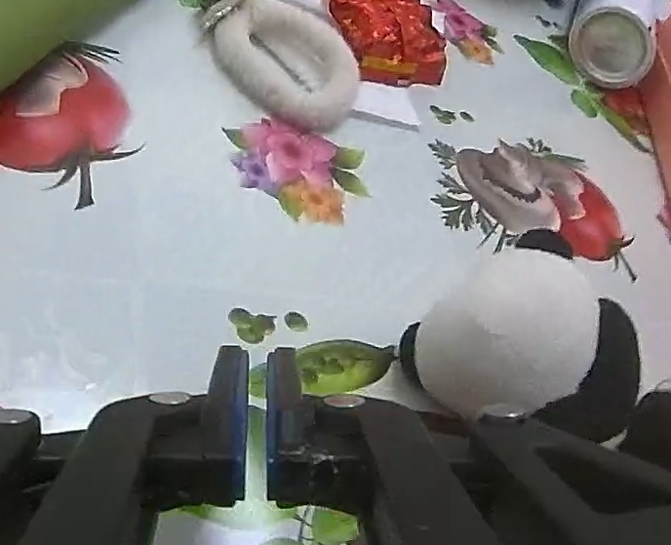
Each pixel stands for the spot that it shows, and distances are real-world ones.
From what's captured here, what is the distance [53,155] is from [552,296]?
0.161 meters

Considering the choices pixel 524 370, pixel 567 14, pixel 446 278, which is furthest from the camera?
pixel 567 14

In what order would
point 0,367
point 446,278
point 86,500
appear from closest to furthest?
point 86,500
point 0,367
point 446,278

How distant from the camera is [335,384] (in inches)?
8.79

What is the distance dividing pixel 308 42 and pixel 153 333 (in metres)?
0.166

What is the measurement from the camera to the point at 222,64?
0.290m

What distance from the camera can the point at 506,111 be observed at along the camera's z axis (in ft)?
1.228

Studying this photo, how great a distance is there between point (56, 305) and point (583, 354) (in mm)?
152

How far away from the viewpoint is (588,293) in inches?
8.41

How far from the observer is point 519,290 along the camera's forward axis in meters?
0.208

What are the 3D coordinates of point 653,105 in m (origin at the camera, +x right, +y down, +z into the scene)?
(0.219, -0.108, 0.456)

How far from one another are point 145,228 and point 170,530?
0.314 ft

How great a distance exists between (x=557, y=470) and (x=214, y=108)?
0.216 meters

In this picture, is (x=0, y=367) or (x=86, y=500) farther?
(x=0, y=367)

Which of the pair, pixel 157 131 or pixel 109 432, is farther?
pixel 157 131

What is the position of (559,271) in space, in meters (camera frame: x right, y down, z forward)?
(0.068, 0.001, 0.214)

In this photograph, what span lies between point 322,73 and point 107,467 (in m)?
0.253

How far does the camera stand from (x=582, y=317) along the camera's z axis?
20.8 cm

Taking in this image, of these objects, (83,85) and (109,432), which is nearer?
(109,432)

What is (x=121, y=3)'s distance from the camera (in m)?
0.285

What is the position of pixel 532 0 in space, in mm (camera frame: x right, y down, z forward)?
(145, -192, 488)

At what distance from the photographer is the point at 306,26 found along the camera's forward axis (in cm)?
31.1

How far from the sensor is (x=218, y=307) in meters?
0.219
